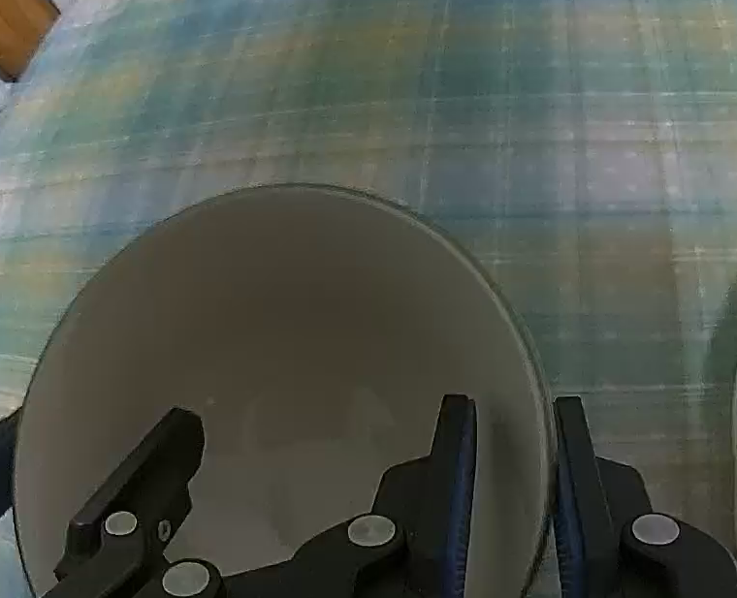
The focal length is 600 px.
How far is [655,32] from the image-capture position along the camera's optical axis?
9.39 inches

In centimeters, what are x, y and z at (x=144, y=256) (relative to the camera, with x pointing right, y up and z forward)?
(-5.7, 1.0, 14.2)

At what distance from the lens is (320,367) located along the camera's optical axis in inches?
5.94

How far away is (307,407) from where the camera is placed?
0.505 feet

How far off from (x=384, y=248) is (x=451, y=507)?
0.063 m

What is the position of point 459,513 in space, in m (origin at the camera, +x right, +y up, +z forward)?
(0.012, -0.031, 0.081)

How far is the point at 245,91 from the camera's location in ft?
0.970

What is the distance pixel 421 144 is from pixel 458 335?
5.84 inches

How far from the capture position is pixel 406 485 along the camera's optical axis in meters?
0.089

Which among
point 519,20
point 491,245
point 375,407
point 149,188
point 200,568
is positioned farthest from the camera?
point 149,188

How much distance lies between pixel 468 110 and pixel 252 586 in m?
0.220

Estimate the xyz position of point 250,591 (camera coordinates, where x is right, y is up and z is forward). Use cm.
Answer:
(-1.8, -4.0, 7.4)

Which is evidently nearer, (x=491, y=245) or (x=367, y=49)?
(x=491, y=245)

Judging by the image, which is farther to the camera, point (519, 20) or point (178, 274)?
point (519, 20)

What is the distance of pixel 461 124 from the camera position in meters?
0.246

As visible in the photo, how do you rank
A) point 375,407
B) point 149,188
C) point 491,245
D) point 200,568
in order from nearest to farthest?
point 200,568, point 375,407, point 491,245, point 149,188

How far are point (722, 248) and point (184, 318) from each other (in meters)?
0.182

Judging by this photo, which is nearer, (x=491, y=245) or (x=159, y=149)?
(x=491, y=245)

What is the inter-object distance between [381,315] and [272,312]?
0.031 meters

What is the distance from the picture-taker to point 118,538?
0.098m

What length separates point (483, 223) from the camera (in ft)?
0.733

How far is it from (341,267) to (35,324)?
22.2cm

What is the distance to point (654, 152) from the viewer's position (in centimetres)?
21.4
